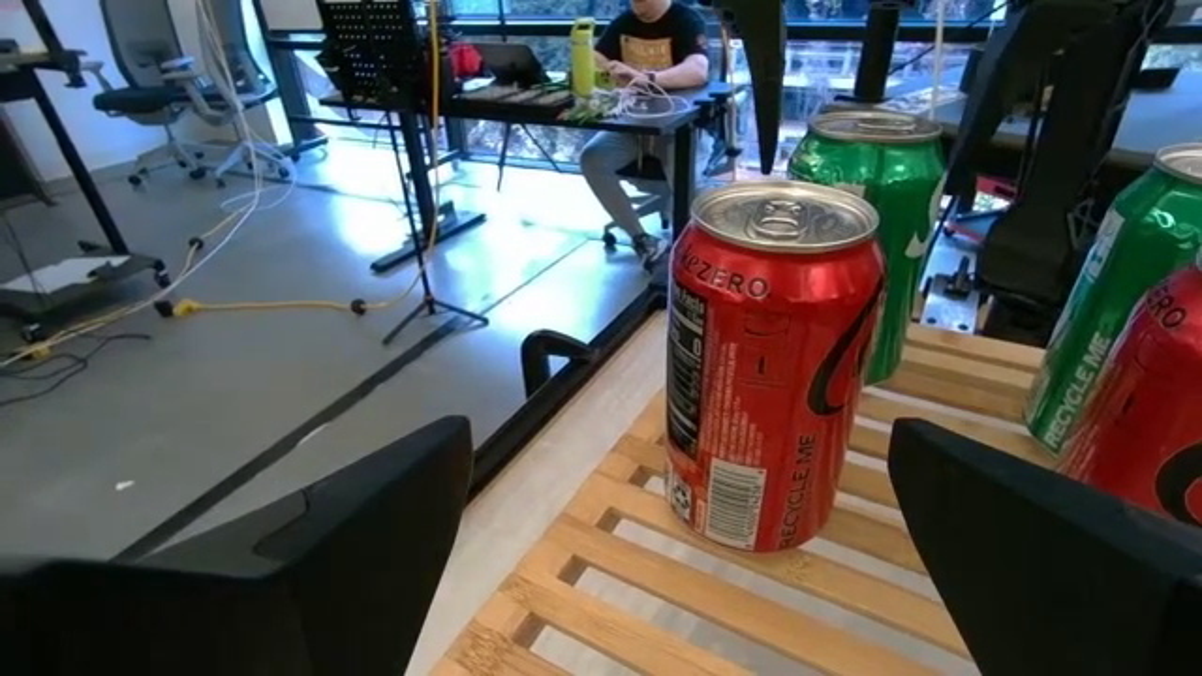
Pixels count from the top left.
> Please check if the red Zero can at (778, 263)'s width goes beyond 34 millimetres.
Yes.
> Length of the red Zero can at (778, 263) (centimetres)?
Around 12.8 centimetres.
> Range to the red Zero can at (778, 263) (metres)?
Around 0.174 metres.
